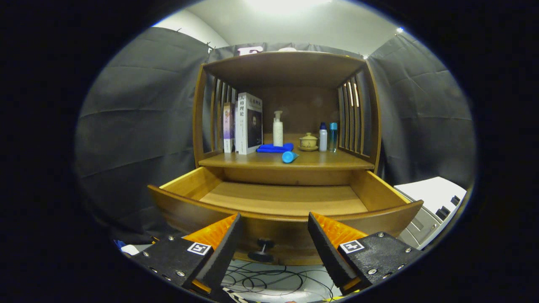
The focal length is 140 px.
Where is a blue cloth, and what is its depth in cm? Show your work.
Location: (266, 147)
Endpoints: (256, 149), (293, 147)
Span in pixels = sqrt((293 - 256)**2 + (149 - 147)**2) = 37 px
Physical span ~ 14.6 cm
Distance from the camera = focal length * physical span / span in pixels = 140 * 14.6 / 37 = 55.2 cm
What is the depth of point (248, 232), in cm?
17.2
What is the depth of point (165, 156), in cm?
71.4
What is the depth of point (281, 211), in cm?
32.5
